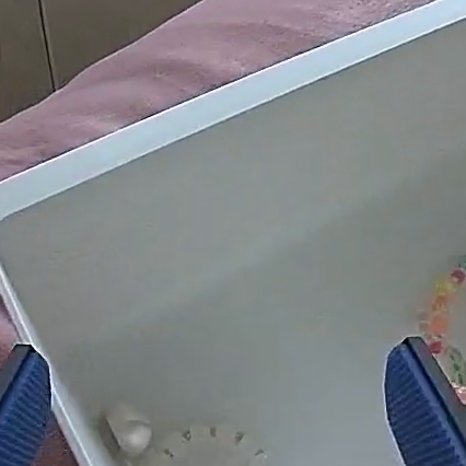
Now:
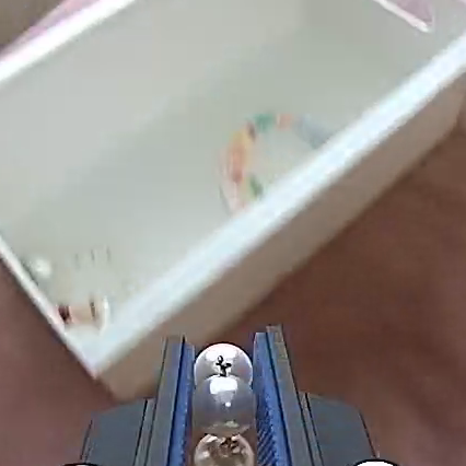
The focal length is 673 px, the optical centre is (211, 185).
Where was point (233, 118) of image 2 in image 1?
[431, 248]
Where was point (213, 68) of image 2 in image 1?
[413, 166]
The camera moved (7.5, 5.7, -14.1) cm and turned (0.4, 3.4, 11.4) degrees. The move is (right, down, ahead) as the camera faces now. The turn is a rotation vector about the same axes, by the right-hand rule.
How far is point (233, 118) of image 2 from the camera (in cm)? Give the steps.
Match in image 1: (431, 248)
Lens distortion: too large to triangulate
Estimated depth ≈ 45.2 cm
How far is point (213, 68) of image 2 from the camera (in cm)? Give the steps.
Match in image 1: (413, 166)
Lens distortion: too large to triangulate
Estimated depth ≈ 46.6 cm
